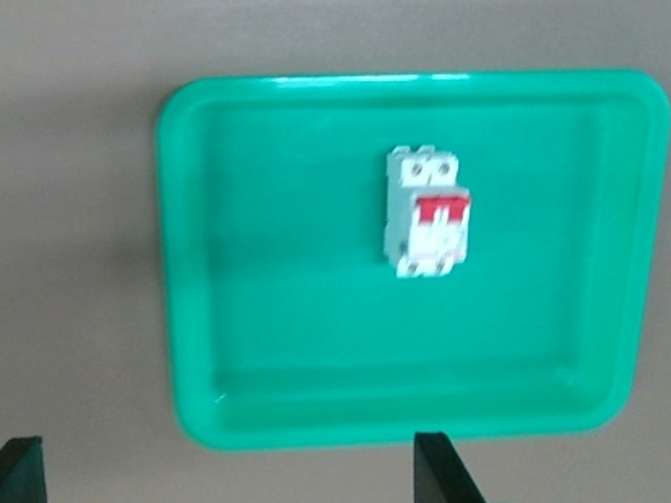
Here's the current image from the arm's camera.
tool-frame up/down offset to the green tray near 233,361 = Down 8 centimetres
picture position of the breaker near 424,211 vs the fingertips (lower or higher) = Higher
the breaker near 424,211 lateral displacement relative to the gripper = Right 10 centimetres
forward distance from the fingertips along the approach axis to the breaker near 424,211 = 22 centimetres
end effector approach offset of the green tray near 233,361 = 30 centimetres
